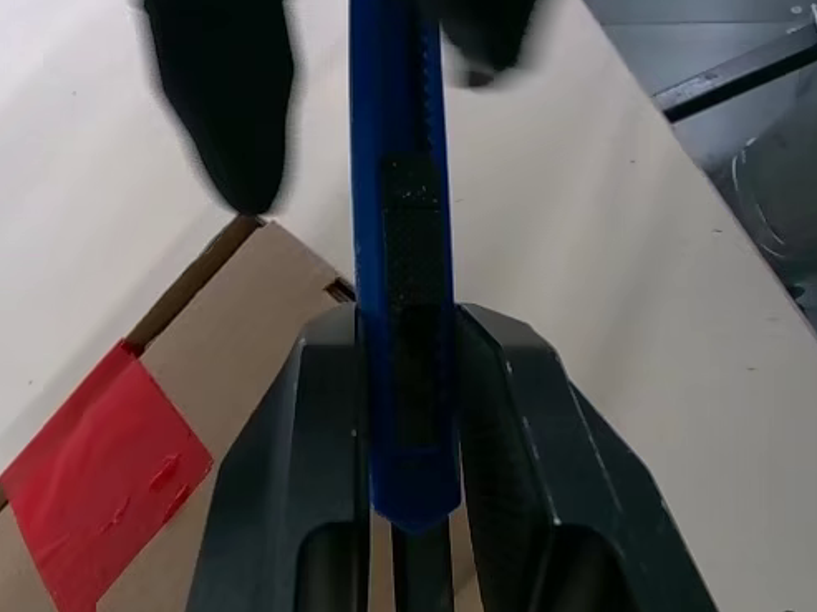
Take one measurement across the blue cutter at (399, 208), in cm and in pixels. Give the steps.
True span ≈ 1.4 cm
Edges: (354, 210), (448, 206)
Span in the image = √((448 − 354)² + (210 − 206)²) = 94 px
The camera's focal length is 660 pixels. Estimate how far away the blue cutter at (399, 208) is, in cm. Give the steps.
Depth = focal length × true span / span in the image = 660 × 1.4 / 94 = 9.8 cm
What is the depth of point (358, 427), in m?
0.068
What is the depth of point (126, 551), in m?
0.136
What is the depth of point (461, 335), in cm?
9.1
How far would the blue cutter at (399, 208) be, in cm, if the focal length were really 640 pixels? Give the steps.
Depth = focal length × true span / span in the image = 640 × 1.4 / 94 = 9.5 cm
